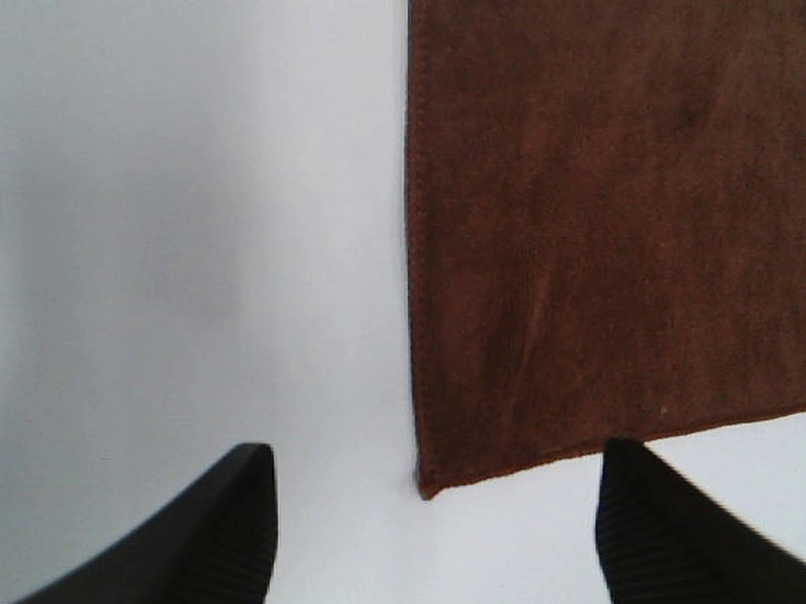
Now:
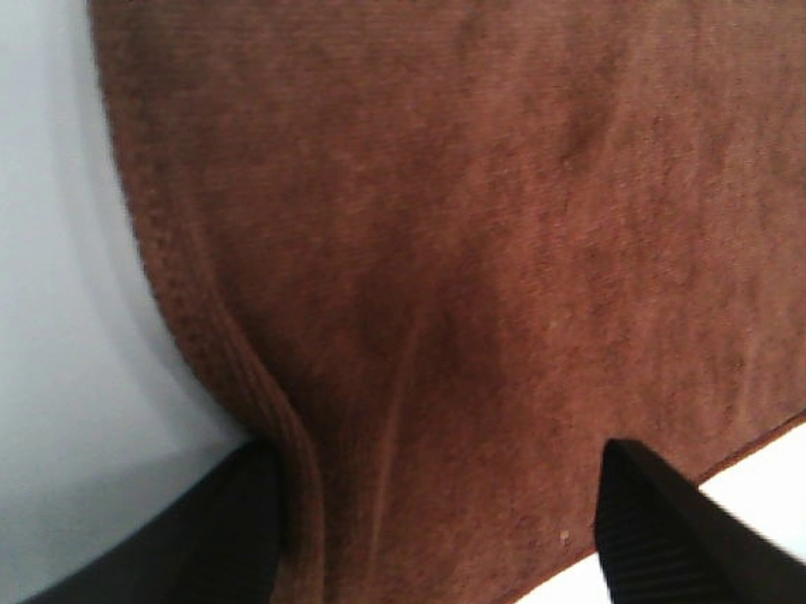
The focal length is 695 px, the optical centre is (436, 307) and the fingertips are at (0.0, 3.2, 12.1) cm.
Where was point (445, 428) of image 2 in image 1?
[581, 296]
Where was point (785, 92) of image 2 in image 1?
out of view
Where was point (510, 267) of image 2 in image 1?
[634, 195]
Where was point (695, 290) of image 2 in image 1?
[780, 251]
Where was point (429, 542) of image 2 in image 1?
[565, 373]
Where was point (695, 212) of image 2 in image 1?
[780, 190]
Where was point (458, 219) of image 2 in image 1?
[599, 153]
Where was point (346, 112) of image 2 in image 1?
[535, 73]
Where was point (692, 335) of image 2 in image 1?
[776, 287]
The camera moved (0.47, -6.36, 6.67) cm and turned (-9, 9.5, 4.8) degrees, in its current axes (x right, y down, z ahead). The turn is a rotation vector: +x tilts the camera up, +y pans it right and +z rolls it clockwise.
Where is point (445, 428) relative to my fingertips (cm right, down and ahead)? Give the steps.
Same point in image 1: (581, 296)
Lens distortion: small
Without the rotation = (581, 296) rotated by (9, -9.5, -4.8) degrees = (459, 180)
Disparity in y = 180 - 428 = -248 px
Pixels from centre = 180 - 307 = -127 px
Depth = (focal length × move down - pixels from centre × move ahead) / disparity = (695 × (-6.36) - (-127) × 6.67) / (-248) = (-4420.2 - (-847.09)) / (-248) = -3573.11 / (-248) = 14.4 cm
Right of the camera = (x - centre x) × depth / focal length = (445 - 436) × 14.4 / 695 = 0.2 cm
Down from the camera = (y - centre y) × depth / focal length = (428 - 307) × 14.4 / 695 = 2.5 cm
From the fingertips = (right, down, depth) - fingertips = (0.2, 2.5, 14.4) - (0.0, 3.2, 12.1) = (0.2, -0.7, 2.3) cm
Between the fingers? no
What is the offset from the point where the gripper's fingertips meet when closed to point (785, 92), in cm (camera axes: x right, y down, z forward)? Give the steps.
Same point in image 1: out of view, so can't triangulate
Estimated depth ≈ 20.6 cm
Right of the camera ≈ 10.2 cm
Down from the camera ≈ -6.3 cm
From the fingertips = (right, down, depth) - fingertips = (10.2, -6.3, 20.6) - (0.0, 3.2, 12.1) = (10.2, -9.5, 8.5) cm
Between the fingers? no
